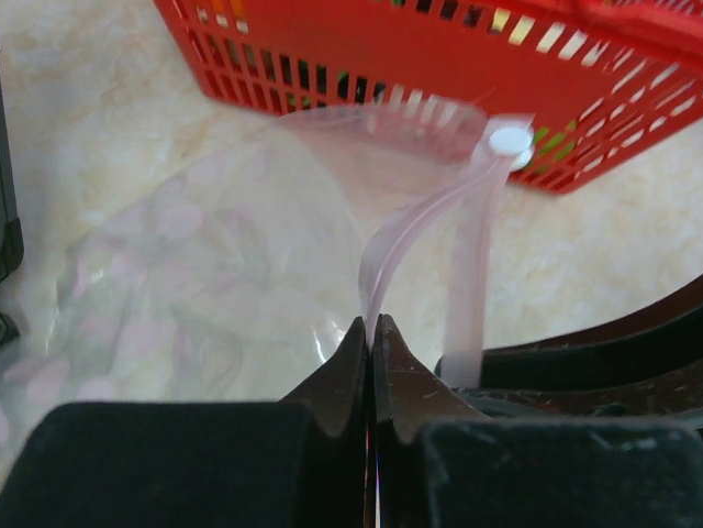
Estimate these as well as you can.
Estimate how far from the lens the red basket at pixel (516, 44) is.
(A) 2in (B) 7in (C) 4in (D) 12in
D
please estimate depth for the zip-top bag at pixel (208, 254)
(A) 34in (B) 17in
B
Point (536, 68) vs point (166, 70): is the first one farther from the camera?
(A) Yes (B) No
B
